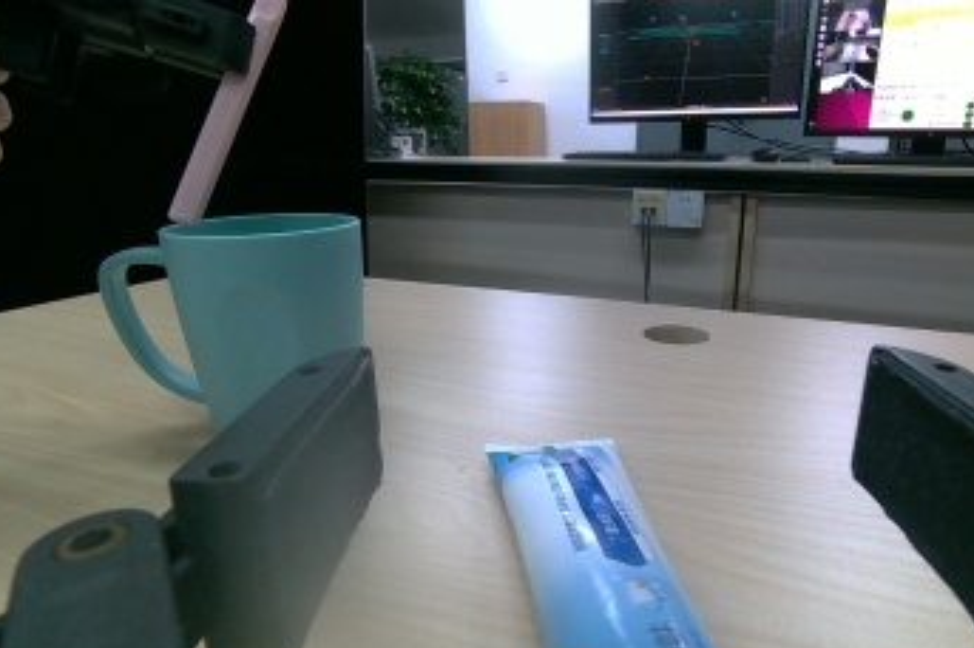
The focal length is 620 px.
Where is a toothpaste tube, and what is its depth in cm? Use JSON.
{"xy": [620, 626], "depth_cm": 13.9}
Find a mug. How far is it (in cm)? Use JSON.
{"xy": [265, 271], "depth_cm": 25.7}
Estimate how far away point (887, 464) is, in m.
0.084
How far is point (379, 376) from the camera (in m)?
0.378
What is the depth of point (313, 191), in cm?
139.1
